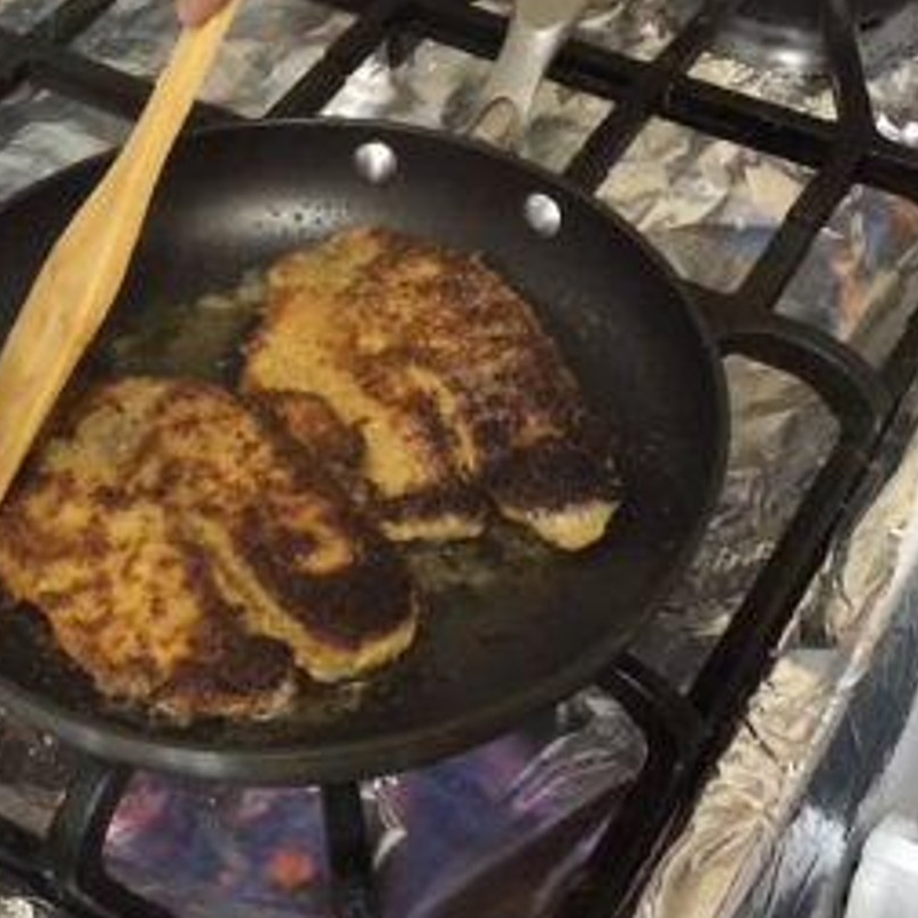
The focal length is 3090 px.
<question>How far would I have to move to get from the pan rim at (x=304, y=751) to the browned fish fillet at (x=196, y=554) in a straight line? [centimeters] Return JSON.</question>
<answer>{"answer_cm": 10}</answer>
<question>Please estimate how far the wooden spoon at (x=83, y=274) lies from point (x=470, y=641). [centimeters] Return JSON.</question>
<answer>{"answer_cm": 17}</answer>
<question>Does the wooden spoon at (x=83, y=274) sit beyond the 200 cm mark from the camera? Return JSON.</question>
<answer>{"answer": false}</answer>
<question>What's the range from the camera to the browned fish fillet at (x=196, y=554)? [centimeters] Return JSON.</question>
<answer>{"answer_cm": 93}</answer>
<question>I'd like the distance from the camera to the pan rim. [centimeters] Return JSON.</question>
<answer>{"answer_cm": 85}</answer>
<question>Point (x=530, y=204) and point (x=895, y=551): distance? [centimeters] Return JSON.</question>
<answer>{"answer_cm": 19}</answer>
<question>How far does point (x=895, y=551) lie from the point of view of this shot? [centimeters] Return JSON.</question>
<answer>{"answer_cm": 91}</answer>
